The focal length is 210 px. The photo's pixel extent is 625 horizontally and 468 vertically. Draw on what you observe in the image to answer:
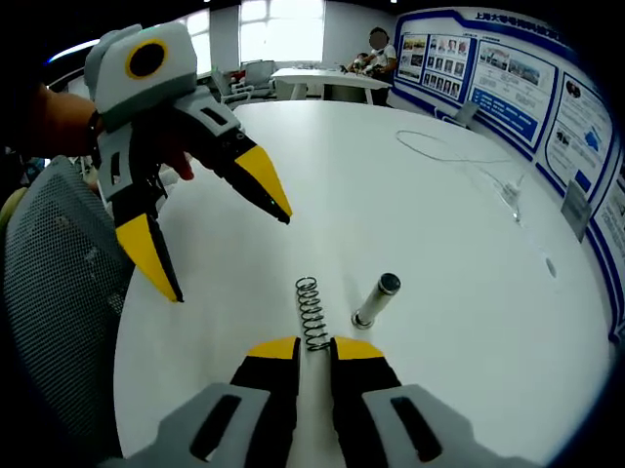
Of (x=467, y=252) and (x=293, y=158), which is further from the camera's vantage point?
(x=293, y=158)

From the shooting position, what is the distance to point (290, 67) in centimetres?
280.2

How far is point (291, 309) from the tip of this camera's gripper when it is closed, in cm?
3.1

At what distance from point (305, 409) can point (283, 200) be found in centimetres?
12.9

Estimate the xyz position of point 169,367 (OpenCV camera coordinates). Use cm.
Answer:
(-10.8, 9.3, 10.1)

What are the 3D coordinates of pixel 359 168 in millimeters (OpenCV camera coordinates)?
(61, -103, 273)

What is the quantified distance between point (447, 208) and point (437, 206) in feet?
0.060

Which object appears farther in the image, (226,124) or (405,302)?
(405,302)

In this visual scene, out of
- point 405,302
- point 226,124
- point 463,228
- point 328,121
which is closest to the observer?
point 226,124

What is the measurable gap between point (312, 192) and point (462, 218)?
7.79 inches

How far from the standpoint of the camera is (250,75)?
7.212 ft

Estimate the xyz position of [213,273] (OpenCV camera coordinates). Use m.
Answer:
(-0.086, 0.027, 0.157)

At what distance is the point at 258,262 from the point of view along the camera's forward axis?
0.546ft

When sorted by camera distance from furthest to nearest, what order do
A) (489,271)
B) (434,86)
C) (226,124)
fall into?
(434,86), (489,271), (226,124)

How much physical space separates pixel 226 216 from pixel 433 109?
341.6 cm

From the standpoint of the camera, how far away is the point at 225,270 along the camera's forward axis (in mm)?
160

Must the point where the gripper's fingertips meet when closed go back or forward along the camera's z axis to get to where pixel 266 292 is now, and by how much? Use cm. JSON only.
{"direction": "forward", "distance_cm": 2.4}

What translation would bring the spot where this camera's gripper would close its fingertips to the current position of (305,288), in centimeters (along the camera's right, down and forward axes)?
(-1.3, -2.6, 2.7)

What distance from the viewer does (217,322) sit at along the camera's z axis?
0.131m

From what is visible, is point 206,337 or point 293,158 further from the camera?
point 293,158

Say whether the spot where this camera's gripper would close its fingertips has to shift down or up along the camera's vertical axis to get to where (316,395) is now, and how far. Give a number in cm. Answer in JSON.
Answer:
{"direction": "down", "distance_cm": 3.6}

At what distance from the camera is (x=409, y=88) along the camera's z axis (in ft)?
8.746

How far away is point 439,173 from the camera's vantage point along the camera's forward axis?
294mm

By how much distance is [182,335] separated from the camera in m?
0.119

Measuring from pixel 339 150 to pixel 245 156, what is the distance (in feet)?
0.773

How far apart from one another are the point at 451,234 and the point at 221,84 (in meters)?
2.583

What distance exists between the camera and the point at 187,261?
6.37 inches
